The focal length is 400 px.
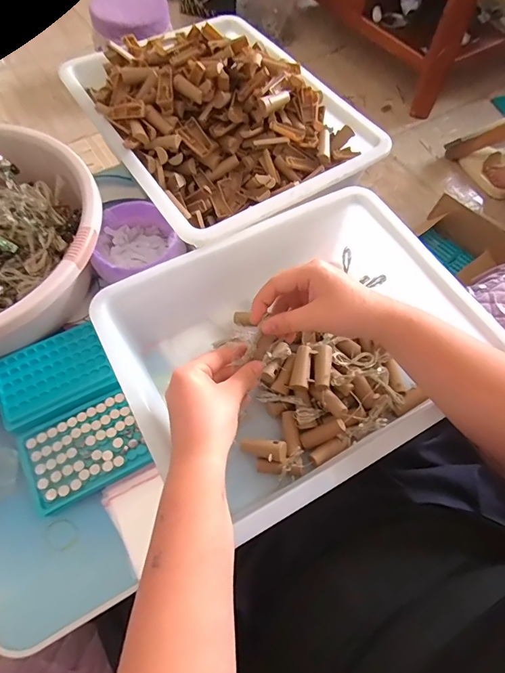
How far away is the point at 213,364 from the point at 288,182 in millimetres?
314

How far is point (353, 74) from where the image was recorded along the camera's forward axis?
1840mm

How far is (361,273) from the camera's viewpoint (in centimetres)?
55.0

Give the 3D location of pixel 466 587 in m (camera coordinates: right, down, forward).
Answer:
(0.143, 0.168, 0.271)

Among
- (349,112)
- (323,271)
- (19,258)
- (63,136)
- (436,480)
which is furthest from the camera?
(63,136)

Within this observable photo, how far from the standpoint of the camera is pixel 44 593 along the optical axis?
0.402 m

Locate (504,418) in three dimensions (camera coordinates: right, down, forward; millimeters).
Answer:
(209, 68, 335)

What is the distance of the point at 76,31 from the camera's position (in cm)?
182.5

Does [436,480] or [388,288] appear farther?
[388,288]

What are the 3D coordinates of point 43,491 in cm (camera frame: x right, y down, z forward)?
(-21.8, 16.2, 42.2)

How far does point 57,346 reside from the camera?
482 millimetres

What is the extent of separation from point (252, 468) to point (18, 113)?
5.714 feet

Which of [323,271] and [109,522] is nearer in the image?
[323,271]

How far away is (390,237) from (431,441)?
0.821ft

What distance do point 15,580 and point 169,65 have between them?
0.637m

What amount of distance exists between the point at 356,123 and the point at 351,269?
0.678 feet

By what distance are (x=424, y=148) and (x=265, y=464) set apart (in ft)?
4.921

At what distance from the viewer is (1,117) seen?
154.4 centimetres

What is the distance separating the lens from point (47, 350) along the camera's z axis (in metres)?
0.481

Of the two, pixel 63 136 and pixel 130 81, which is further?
pixel 63 136

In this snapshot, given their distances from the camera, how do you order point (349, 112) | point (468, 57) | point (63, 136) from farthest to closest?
point (468, 57), point (63, 136), point (349, 112)

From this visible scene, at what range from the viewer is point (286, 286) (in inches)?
14.83

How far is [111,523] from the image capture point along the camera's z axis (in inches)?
16.98
